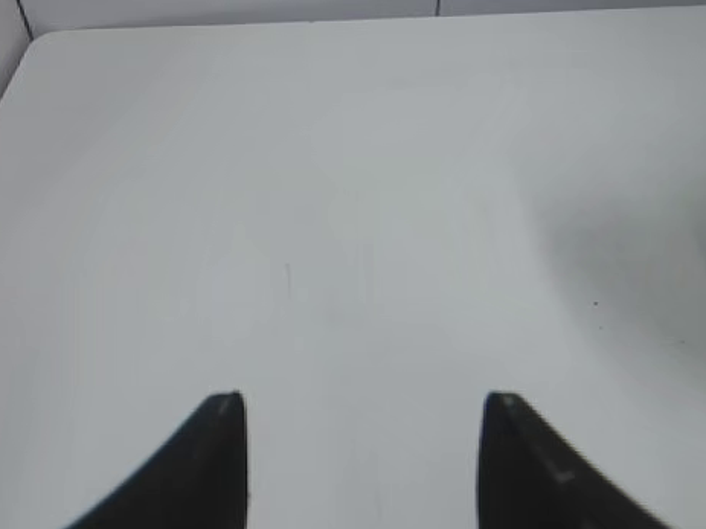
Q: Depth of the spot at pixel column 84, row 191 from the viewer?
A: 55.0 centimeters
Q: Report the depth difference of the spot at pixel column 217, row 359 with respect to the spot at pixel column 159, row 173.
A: -11.9 centimeters
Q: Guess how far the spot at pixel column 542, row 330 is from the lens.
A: 45.2 centimeters
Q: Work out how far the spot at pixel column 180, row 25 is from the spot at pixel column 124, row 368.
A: 41.7 centimeters
